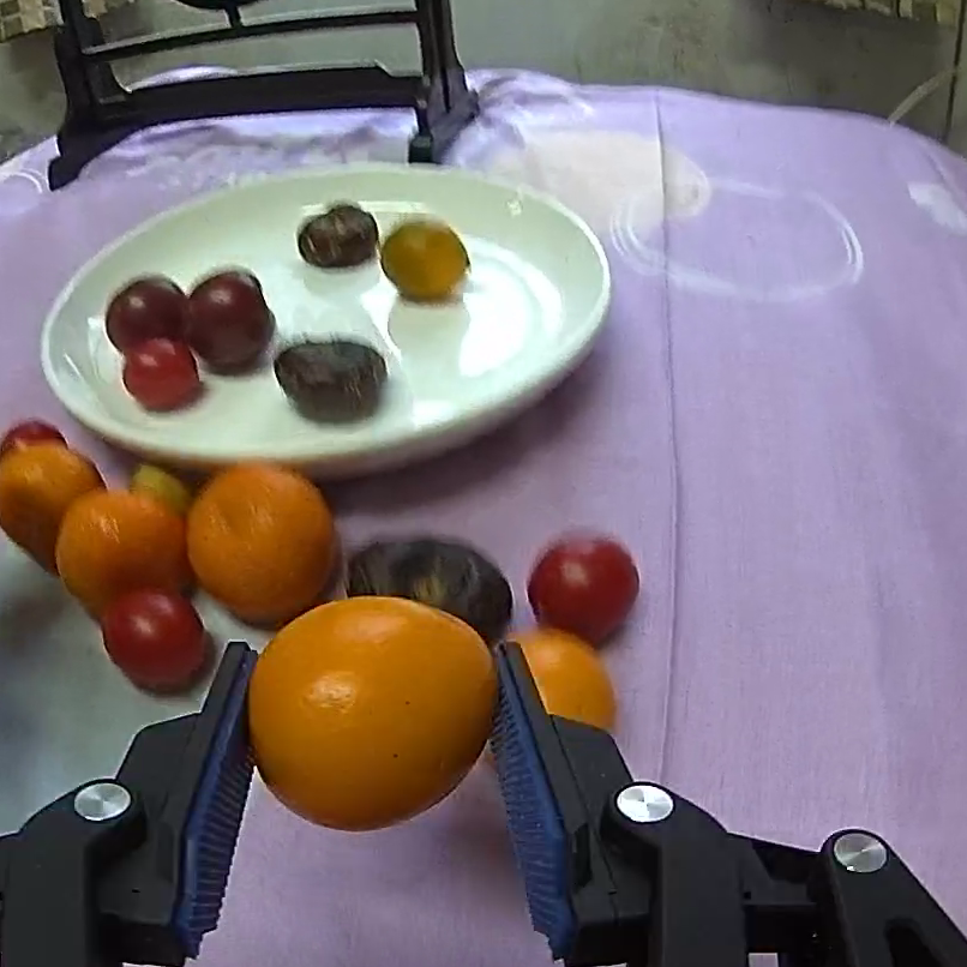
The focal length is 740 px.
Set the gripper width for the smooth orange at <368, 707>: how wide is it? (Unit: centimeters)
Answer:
I'd estimate 3.6 centimeters.
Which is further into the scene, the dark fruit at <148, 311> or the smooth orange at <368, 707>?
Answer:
The dark fruit.
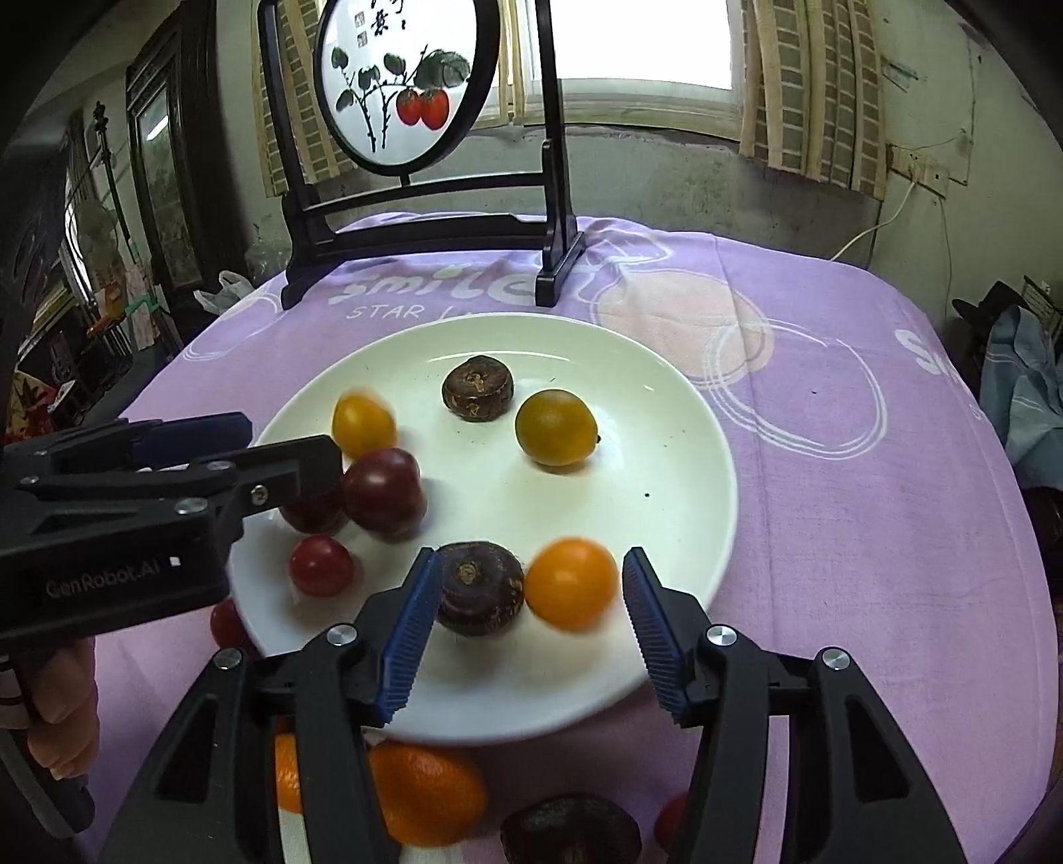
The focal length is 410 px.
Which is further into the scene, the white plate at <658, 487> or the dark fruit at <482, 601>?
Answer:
The white plate.
